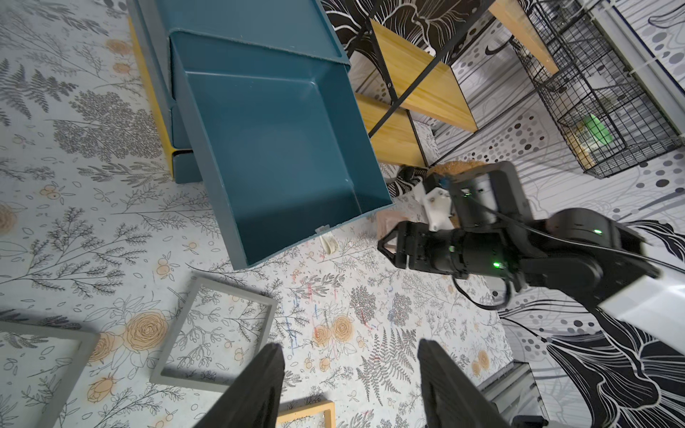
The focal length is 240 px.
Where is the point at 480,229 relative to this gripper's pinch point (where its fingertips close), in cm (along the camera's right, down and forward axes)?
(15.3, -3.5, 17.8)

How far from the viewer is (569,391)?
63.1 centimetres

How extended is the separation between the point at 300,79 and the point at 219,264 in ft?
0.857

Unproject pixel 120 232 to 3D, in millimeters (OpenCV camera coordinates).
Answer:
(-278, 20, 294)

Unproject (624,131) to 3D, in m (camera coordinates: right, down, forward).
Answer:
(0.563, -0.159, 0.484)

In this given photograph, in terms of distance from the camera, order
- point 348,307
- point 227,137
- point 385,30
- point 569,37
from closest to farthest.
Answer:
point 227,137, point 348,307, point 385,30, point 569,37

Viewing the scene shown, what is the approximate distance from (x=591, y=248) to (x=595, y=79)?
1.791 ft

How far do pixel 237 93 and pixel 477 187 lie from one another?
0.911ft

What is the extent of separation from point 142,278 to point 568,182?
0.904 m

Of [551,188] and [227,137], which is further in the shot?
[551,188]

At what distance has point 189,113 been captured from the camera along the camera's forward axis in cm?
20.3

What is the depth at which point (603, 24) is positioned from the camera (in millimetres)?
525

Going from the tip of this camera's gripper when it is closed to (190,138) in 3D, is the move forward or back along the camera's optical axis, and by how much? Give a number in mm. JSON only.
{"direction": "forward", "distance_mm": 125}

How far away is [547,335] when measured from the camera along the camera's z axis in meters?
0.665

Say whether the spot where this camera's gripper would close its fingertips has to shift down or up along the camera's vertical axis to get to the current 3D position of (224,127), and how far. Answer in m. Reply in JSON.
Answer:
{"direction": "up", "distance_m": 0.134}

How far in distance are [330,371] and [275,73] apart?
0.396 m

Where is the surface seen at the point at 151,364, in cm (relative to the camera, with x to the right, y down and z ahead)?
(-21.9, 15.7, 26.8)

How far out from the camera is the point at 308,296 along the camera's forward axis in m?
0.391

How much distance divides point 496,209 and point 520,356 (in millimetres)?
710

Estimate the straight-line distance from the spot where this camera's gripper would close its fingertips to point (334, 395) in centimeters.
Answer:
33.2

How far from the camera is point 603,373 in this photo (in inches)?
22.85

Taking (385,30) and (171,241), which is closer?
(171,241)

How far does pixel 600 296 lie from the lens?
0.220m

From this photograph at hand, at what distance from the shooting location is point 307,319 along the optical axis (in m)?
0.377

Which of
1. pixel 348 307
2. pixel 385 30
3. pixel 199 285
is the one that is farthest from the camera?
pixel 385 30

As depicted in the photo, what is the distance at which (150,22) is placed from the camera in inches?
8.64

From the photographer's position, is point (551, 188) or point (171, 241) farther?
point (551, 188)
